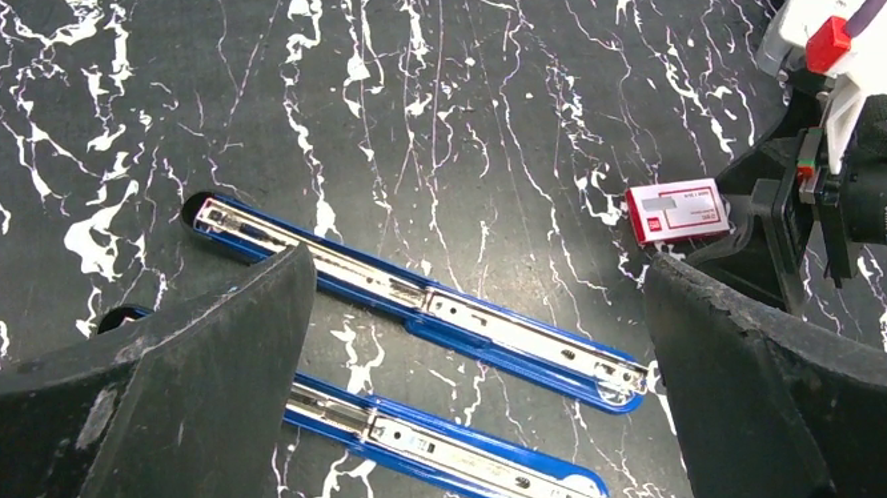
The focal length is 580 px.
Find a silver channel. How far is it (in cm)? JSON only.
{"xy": [621, 377], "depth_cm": 33.7}
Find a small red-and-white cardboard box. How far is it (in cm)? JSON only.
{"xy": [675, 211], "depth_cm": 40.6}
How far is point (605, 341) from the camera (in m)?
0.367
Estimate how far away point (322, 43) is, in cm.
39.3
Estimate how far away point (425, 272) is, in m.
0.355
